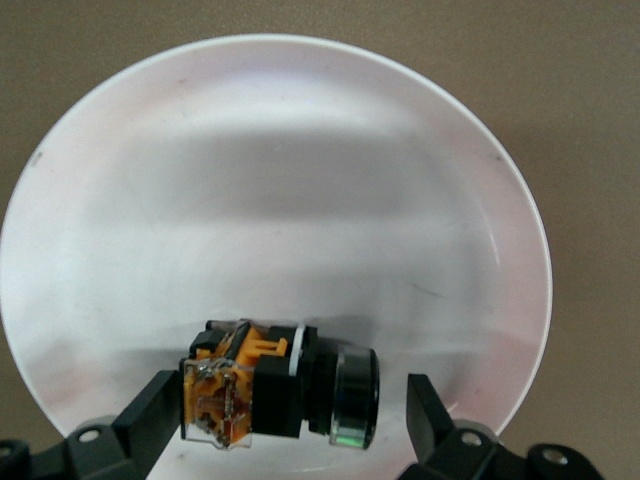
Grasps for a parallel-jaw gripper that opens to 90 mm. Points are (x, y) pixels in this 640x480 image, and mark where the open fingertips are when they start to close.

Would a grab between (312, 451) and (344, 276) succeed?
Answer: Yes

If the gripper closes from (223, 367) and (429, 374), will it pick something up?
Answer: No

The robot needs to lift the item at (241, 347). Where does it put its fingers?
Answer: [[177, 379], [391, 365]]

